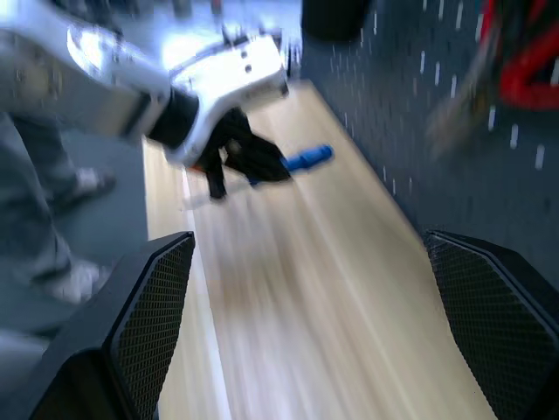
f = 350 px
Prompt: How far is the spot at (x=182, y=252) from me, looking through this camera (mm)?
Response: Around 93 mm

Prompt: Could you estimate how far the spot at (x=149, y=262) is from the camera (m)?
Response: Around 0.077 m

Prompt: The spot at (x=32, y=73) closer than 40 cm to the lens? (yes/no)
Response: Yes

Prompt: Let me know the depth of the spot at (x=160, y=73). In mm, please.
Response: Around 239 mm

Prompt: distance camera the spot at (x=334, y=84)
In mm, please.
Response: Around 499 mm

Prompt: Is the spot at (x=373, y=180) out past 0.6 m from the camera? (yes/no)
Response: No

